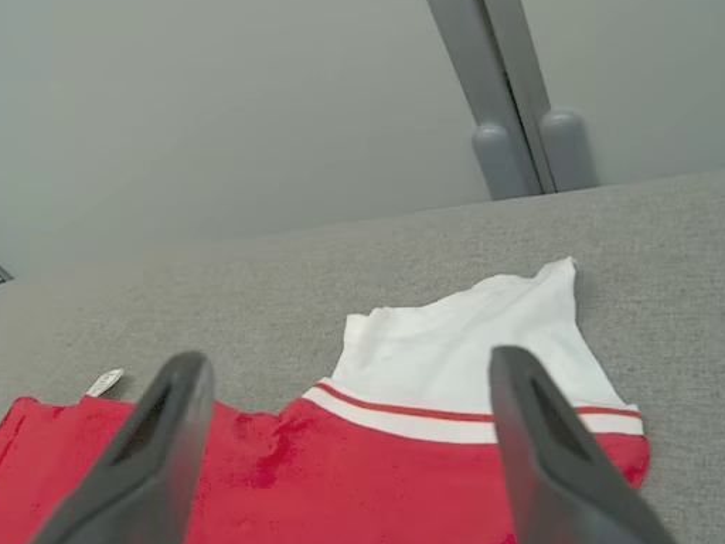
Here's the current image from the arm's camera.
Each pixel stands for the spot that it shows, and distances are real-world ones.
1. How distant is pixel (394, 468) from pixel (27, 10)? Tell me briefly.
Close to 72.3 cm.
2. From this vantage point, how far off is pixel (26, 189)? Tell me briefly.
About 105.6 cm from the camera.
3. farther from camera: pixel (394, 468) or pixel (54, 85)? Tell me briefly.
Pixel (54, 85) lies farther out.
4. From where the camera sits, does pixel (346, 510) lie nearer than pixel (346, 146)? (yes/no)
yes
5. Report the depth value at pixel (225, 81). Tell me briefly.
Its depth is about 77.8 cm.
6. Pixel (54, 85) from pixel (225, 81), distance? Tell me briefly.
Approximately 24.9 cm.
